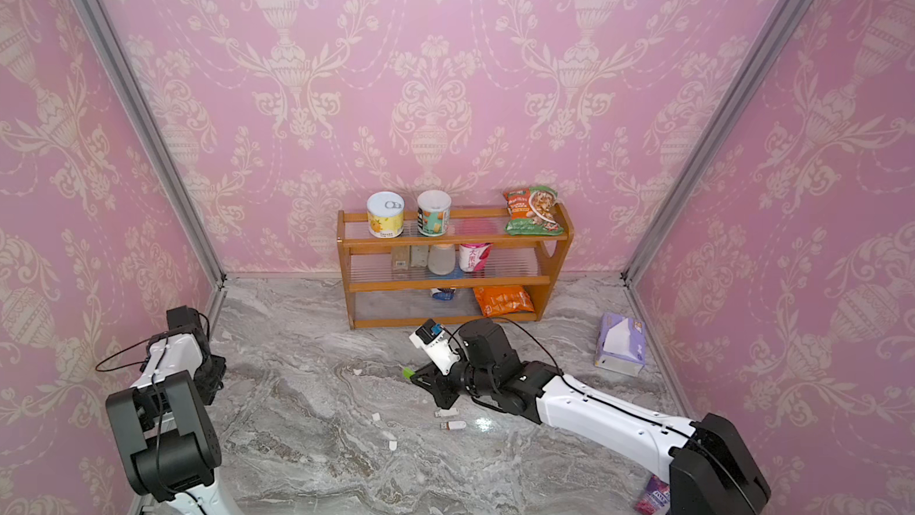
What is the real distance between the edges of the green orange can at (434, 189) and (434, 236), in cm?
9.6
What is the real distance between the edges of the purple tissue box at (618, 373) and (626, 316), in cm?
13.6
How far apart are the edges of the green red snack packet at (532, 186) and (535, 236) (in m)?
0.12
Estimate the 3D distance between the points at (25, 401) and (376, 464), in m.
0.59
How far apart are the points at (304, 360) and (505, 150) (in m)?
0.67
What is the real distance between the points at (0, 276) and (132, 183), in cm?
36.1
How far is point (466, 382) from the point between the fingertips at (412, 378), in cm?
14.5
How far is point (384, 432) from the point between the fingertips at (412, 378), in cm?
18.2
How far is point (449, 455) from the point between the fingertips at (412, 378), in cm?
20.5
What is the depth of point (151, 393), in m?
0.53
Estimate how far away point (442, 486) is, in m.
0.86
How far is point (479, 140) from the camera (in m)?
0.95
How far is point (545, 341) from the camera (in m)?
1.09
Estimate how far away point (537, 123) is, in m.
0.92
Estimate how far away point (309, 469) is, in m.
0.89
